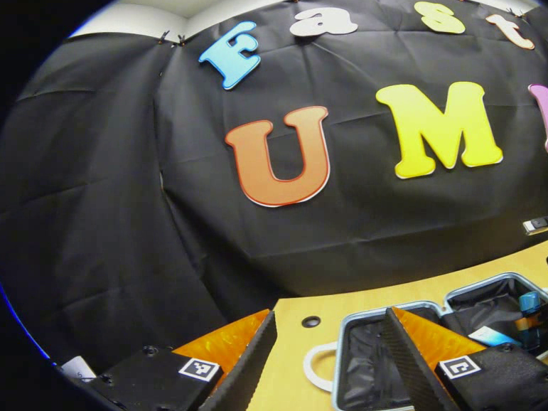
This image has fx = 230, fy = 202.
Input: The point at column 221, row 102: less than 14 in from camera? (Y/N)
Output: N
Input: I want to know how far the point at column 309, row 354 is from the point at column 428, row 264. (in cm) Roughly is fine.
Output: 42 cm
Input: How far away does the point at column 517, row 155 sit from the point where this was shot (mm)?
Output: 335 mm
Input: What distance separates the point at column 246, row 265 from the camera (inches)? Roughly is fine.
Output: 26 in
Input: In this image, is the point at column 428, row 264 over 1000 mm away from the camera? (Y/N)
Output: N
